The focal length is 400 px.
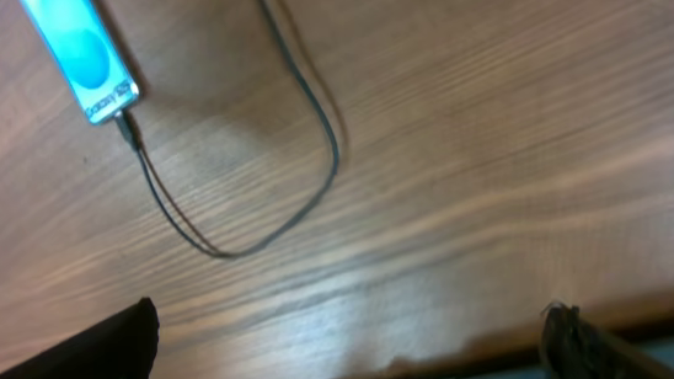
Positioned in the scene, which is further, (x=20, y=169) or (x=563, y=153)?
(x=20, y=169)

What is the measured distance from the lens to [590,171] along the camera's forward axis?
25.2cm

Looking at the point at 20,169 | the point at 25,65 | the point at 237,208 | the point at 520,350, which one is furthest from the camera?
the point at 20,169

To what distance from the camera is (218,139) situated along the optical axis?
1.108 feet

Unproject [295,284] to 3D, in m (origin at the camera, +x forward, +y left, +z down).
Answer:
(0.357, 0.036, 0.084)

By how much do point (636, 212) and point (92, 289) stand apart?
51.3cm

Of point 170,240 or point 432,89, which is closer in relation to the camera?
point 432,89

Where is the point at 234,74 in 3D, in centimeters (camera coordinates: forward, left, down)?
(31.5, 8.1, -9.1)

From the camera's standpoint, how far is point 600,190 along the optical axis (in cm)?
25.3

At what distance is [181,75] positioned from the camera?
0.331 meters

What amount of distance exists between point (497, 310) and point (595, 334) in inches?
9.66

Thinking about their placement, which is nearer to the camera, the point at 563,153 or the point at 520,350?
the point at 563,153

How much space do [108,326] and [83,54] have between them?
351mm

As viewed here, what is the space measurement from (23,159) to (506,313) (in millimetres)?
489

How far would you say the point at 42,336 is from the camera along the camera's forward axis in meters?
0.508

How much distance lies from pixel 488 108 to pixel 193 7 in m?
0.236

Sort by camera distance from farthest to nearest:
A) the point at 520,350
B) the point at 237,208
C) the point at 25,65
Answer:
the point at 25,65 > the point at 237,208 > the point at 520,350

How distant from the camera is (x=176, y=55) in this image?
327 mm

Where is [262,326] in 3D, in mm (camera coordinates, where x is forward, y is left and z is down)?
(384, 70, 130)

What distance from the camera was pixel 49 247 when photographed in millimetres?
453

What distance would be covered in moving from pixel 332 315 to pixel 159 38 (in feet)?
0.904

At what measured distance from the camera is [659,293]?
26.0 centimetres

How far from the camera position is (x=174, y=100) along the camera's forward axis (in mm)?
340
